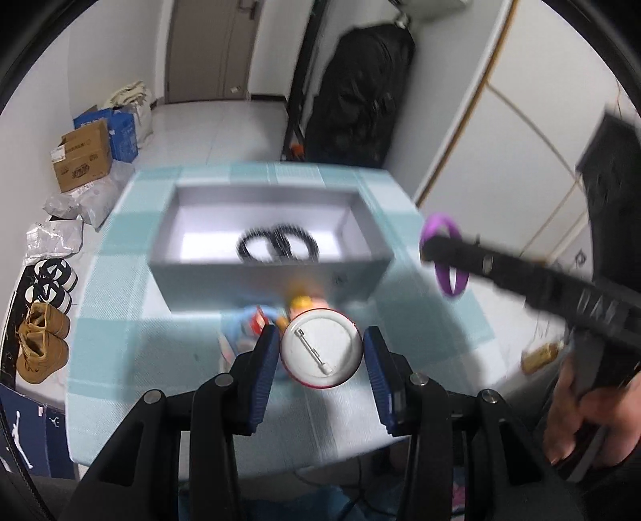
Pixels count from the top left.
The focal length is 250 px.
**Under 300 mm from the camera, pixel x=211, y=349?
1) No
2) Yes**
2

**Need depth of pixel x=282, y=329 from the camera.
1) 109 mm
2) 316 mm
3) 186 mm**
3

**Is it the case that pixel x=286, y=70 lies farther from the camera than pixel x=136, y=305?
1) Yes
2) No**
1

**What distance is pixel x=326, y=199 from the camera at?
1) 243 mm
2) 166 mm
3) 114 mm**
1

